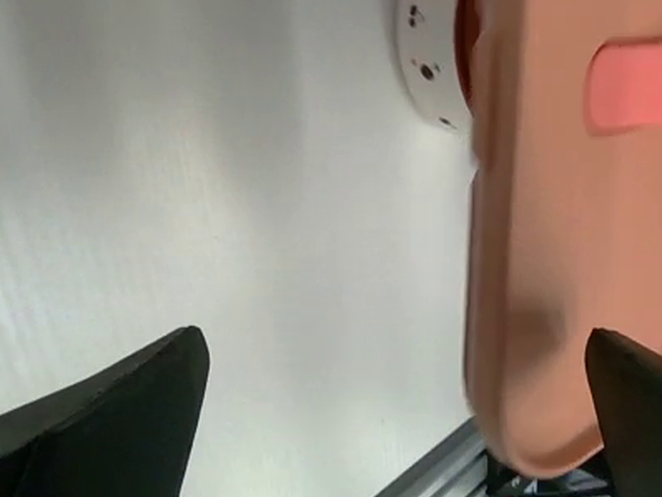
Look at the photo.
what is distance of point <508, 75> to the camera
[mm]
About 105 mm.
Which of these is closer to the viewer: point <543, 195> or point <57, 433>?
Point <57, 433>.
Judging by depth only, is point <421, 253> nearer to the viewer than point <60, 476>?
Nope.
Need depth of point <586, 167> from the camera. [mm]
About 125 mm.
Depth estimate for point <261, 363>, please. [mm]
About 300 mm.
